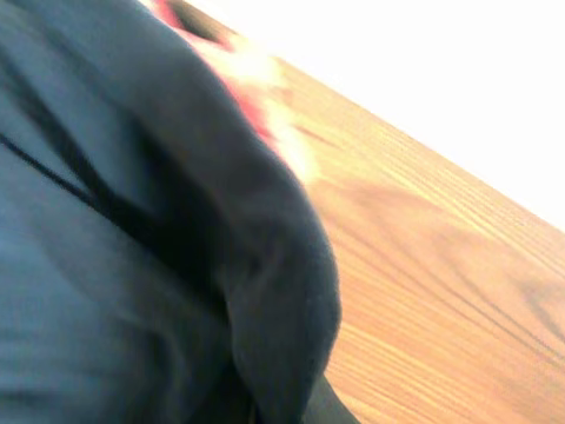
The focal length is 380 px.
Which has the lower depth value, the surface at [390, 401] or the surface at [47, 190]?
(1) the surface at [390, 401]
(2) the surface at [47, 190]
2

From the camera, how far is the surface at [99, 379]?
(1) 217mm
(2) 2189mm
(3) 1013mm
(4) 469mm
1

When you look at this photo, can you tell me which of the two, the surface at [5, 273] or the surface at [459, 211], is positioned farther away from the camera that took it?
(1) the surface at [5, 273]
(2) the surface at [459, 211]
2

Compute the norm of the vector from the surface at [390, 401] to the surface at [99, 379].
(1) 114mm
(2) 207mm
2

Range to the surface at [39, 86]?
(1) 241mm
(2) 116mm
1

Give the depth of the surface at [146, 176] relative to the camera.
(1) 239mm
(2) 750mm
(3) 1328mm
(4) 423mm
1

